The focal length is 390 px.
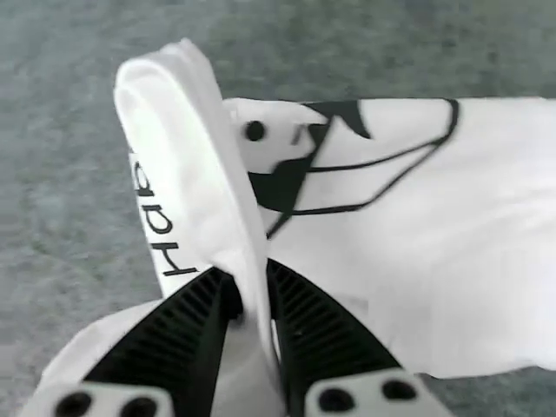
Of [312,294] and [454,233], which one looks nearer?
[312,294]

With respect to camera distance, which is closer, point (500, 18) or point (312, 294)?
point (312, 294)

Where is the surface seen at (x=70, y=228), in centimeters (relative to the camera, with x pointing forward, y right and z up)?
(18.6, -9.2, -1.2)

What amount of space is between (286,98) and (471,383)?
17.2 cm

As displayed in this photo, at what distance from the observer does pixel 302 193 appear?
6.90 inches

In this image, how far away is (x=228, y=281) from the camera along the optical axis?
11.9 cm

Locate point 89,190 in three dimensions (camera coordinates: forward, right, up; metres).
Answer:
(0.183, -0.082, 0.006)

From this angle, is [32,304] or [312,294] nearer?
[312,294]

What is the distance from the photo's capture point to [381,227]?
177mm

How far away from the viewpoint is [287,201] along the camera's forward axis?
6.91 inches

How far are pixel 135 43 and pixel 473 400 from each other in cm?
24.0

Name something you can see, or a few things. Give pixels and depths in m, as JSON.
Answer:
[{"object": "white shirt", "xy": [434, 261], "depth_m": 0.177}]

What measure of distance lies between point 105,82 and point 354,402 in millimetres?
160

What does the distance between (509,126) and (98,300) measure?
0.680 feet

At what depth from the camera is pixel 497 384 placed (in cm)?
20.5

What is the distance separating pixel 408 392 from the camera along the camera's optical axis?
0.249 feet

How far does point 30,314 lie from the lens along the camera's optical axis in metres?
0.194

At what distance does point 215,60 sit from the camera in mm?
173
